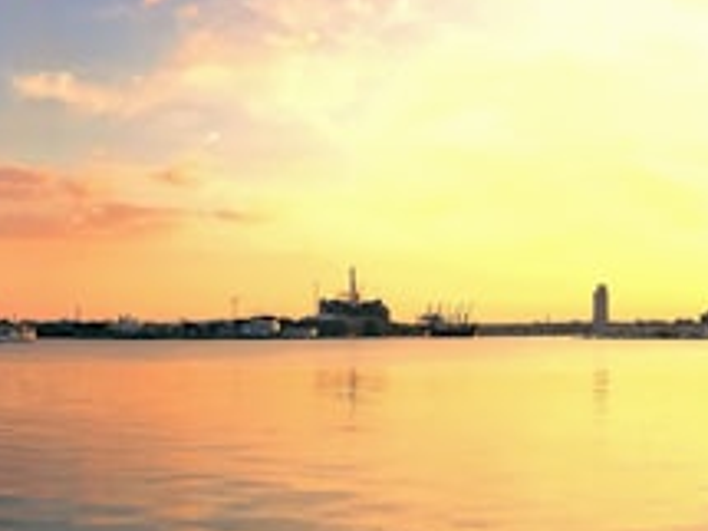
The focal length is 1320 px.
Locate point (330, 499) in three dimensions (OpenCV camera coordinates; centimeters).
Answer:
(-62, 467, 2685)

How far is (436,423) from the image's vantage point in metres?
50.5

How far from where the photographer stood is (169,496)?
86.6ft

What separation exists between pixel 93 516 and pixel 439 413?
3441 centimetres

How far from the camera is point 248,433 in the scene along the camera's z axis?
43.7 metres

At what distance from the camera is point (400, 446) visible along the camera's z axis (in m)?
40.0

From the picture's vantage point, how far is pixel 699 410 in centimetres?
6158

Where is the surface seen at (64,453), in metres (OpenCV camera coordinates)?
(-7.84, 5.08, 34.81)

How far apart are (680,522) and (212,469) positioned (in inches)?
435

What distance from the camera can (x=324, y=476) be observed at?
31182 millimetres

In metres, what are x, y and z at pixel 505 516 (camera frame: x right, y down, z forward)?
(2.49, 4.59, 25.33)

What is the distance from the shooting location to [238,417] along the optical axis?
2044 inches

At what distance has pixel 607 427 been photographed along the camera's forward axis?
165ft

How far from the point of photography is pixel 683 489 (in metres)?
30.8
